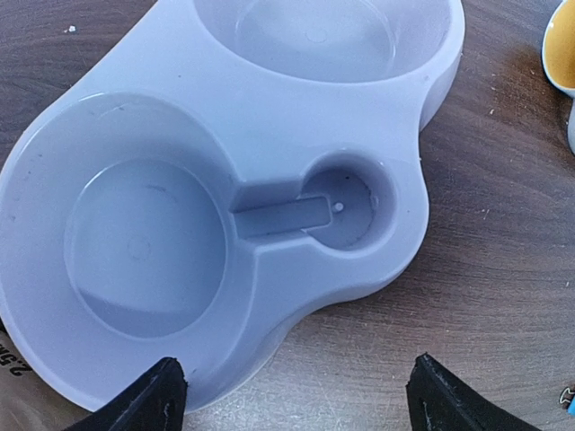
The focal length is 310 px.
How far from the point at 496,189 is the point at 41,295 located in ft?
0.822

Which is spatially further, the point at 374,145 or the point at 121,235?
the point at 121,235

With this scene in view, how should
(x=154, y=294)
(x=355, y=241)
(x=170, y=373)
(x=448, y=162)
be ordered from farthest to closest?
(x=448, y=162)
(x=154, y=294)
(x=355, y=241)
(x=170, y=373)

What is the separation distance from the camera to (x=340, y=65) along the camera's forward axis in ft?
0.509

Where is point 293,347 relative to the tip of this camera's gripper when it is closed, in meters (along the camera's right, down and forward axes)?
(-0.001, 0.012, 0.049)

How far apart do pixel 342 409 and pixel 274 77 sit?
16.1 centimetres

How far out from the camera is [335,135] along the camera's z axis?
0.100 metres

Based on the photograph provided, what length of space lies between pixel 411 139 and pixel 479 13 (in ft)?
0.574

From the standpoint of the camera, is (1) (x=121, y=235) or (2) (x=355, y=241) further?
(1) (x=121, y=235)

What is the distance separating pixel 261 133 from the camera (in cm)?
9.9

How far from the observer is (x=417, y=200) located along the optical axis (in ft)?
0.328

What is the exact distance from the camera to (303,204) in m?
0.107

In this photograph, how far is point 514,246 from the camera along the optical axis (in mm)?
151

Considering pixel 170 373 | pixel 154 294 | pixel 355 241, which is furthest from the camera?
pixel 154 294

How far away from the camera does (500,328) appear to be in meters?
0.146

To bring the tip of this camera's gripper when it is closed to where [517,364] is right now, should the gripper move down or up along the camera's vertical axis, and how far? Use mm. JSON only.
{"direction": "down", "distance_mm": 44}

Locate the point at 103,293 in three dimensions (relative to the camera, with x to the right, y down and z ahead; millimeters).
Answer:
(-93, 40, 128)

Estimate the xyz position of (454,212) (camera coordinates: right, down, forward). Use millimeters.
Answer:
(89, -1, 151)

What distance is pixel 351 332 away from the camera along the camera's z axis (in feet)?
0.470

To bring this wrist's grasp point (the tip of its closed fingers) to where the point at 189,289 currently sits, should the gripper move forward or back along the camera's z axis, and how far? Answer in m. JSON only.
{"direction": "forward", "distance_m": 0.041}

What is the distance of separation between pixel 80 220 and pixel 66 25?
0.522 ft

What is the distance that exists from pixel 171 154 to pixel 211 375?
9.4 centimetres

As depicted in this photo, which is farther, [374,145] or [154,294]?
[154,294]

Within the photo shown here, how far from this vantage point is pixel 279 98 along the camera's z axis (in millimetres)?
100

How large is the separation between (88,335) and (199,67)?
0.127 meters

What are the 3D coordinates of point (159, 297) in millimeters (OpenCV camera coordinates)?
(-63, 40, 132)

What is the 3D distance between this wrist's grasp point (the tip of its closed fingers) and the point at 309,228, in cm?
5.1
